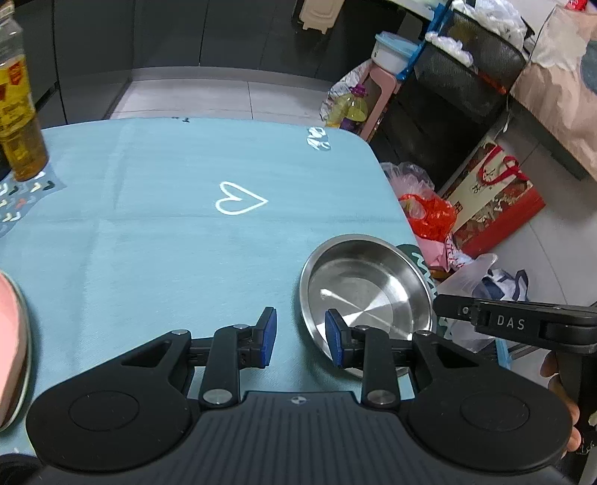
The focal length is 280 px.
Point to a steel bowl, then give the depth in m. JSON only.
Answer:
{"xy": [368, 287], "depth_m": 0.249}

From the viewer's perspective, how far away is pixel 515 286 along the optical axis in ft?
2.258

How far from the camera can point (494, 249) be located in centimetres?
85.1

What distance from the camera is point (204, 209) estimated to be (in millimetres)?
249

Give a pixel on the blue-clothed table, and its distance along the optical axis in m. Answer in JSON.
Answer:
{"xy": [168, 223], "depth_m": 0.230}

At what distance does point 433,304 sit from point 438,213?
68.7 cm

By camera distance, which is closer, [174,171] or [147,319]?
[147,319]

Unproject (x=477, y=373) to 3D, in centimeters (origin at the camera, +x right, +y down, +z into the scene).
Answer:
(5.0, 3.4, 6.1)

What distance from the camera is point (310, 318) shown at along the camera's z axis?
19.4 centimetres

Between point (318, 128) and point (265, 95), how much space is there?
126.2 centimetres

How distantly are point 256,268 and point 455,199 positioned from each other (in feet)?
3.076

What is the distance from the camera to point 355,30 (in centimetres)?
118.3

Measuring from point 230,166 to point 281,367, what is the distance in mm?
209

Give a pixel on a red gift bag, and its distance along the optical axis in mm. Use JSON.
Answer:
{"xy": [492, 201], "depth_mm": 761}

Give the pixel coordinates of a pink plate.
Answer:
(13,347)

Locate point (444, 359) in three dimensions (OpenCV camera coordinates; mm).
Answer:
(49, 37, 81)

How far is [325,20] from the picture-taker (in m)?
1.039

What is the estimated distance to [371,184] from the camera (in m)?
0.336

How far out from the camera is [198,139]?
299 millimetres

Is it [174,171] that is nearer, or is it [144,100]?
[174,171]

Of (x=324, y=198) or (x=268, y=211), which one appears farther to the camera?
(x=324, y=198)
